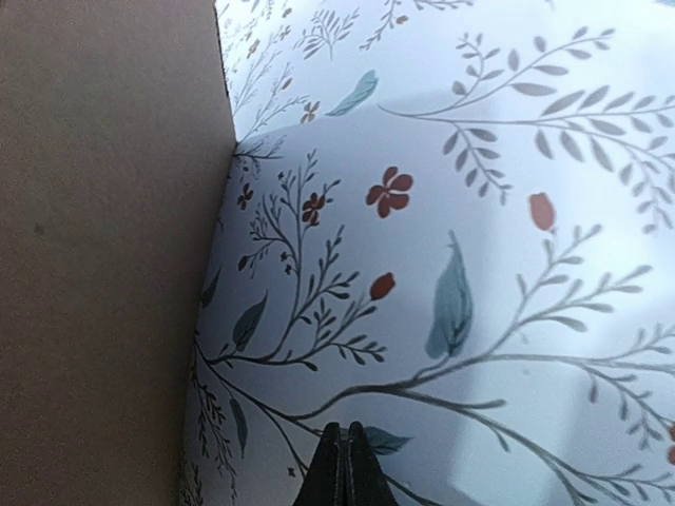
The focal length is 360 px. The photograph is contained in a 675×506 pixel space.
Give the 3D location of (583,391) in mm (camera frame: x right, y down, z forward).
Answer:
(50, 29, 58)

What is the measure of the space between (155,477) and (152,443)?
25 millimetres

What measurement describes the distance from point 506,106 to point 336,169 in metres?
0.07

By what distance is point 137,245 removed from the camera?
0.386 feet

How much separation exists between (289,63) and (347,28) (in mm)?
45

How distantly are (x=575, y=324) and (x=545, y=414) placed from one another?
0.02 meters

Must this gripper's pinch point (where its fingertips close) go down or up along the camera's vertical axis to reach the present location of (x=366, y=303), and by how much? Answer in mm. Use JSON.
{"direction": "up", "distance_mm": 37}

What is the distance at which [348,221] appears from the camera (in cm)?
11.9

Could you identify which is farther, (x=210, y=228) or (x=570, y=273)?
(x=210, y=228)

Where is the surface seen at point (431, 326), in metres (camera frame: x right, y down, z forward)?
(0.024, 0.019, 0.089)

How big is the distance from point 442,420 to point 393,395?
0.02 metres

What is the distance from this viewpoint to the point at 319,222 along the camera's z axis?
13.0 cm

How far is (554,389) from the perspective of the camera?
63 millimetres

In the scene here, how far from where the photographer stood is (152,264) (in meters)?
0.13

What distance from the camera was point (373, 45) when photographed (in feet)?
0.43

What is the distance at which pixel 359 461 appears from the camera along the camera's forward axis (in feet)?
0.23

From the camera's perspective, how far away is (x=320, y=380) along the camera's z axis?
4.39 inches

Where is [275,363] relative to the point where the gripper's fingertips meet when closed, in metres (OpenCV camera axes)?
(-0.025, -0.010, 0.037)

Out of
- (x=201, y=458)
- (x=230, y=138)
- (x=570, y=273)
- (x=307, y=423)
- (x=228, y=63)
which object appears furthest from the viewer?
(x=228, y=63)

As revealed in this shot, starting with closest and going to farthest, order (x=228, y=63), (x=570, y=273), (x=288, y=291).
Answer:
1. (x=570, y=273)
2. (x=288, y=291)
3. (x=228, y=63)

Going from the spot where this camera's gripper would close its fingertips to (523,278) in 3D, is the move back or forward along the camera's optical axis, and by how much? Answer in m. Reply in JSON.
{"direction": "back", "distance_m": 0.019}

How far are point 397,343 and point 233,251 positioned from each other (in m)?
0.11

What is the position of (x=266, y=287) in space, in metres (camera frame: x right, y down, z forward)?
(-0.030, 0.015, 0.145)

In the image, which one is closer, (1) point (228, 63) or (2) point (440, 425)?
(2) point (440, 425)

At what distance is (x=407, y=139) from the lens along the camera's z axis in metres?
0.11

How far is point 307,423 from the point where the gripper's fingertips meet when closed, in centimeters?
2.2

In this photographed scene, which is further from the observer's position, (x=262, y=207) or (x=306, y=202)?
(x=262, y=207)
